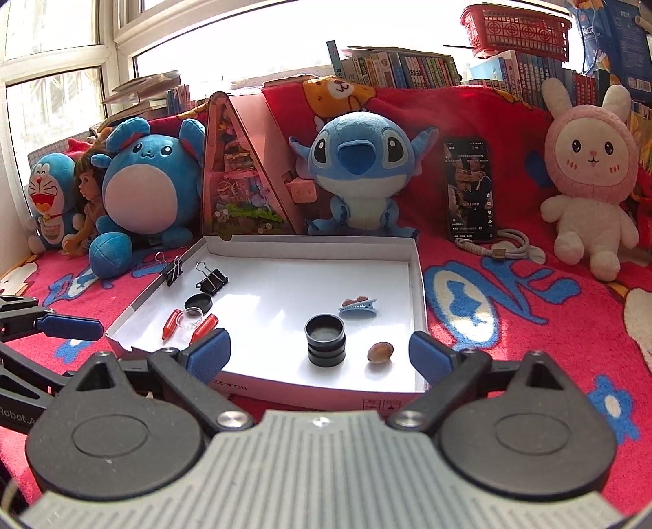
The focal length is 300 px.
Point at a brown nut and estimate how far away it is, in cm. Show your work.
Location: (379, 352)
Opposite edges: (367, 353), (393, 353)
Size in pixels = 393 - 367 = 26 px
True size ≈ 2.2 cm
Depth = focal length * true size / size in pixels = 300 * 2.2 / 26 = 25.4 cm
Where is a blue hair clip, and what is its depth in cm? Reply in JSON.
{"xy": [359, 305], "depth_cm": 30.1}
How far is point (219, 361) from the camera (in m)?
0.115
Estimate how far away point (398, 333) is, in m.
0.277
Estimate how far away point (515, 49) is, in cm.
35.0
